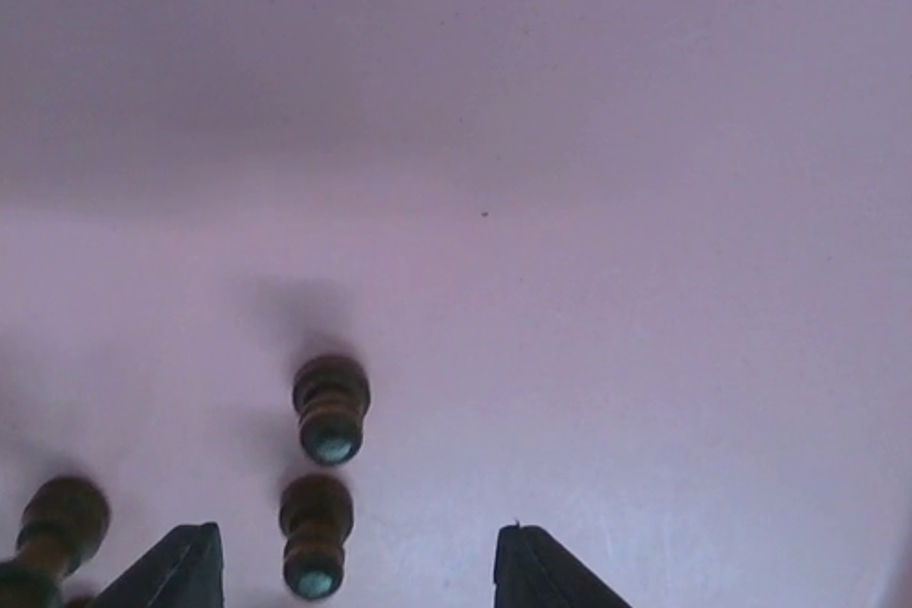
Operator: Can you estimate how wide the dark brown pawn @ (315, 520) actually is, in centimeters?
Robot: 1.2 cm
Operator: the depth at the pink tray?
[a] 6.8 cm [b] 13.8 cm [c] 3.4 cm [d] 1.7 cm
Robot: [b]
